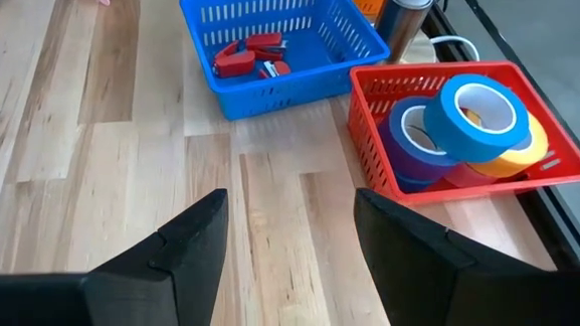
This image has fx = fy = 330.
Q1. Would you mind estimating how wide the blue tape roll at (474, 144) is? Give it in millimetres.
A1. 56 millimetres wide.

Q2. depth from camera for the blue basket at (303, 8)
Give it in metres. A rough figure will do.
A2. 0.33 metres from the camera.

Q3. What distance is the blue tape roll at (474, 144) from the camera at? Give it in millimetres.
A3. It's about 211 millimetres away.

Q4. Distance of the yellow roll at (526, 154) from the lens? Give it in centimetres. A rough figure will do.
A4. Depth: 23 centimetres.

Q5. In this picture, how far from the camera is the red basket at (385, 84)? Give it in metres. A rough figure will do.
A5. Approximately 0.27 metres.

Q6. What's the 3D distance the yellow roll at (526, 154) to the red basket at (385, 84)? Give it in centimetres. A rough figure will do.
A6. Around 11 centimetres, point to point.

